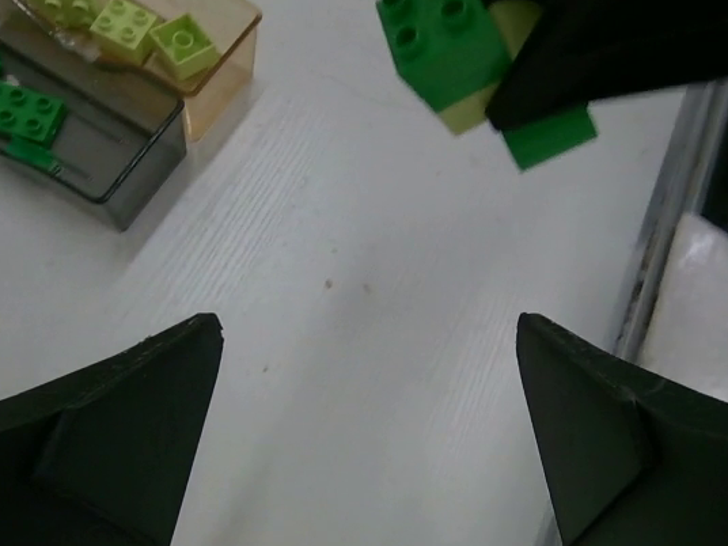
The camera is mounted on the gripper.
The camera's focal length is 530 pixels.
Operator: depth of the orange-tan container seen at (226,71)
[A] 0.59 m
[B] 0.34 m
Robot: [B]
Operator: Please compare the tabletop seen at (356,232) and the grey container seen at (139,185) and say which is nearer to the camera.
[A] the tabletop
[B] the grey container
Robot: [B]
Operator: At what distance from the camera does the point at (102,492) appear?
[A] 0.18 m
[B] 0.09 m
[C] 0.05 m
Robot: [B]
Operator: Which sits in front relative to the camera, the point at (341,91) or the point at (170,380)?
[A] the point at (341,91)
[B] the point at (170,380)
Robot: [B]
Operator: is the point at (167,298) nearer to camera compared to the point at (399,204)
[A] Yes
[B] No
Robot: [A]
Operator: Depth ordering question: the point at (443,303) in front of the point at (118,361) relative to the camera?
[A] Yes
[B] No
Robot: [B]
Operator: Tell me how far it is between the grey container seen at (139,185) and the orange-tan container seen at (226,71).
[A] 0.05 m
[B] 0.09 m
[C] 0.03 m
Robot: [B]
